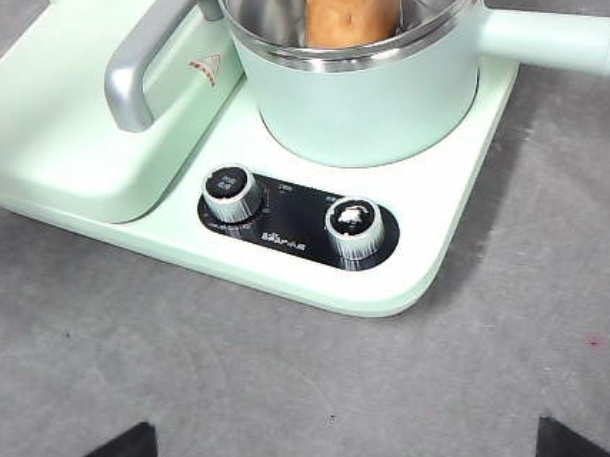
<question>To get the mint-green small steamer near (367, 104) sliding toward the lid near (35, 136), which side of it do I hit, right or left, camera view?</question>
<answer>right</answer>
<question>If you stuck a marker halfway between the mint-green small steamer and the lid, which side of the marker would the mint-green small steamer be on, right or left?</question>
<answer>right</answer>
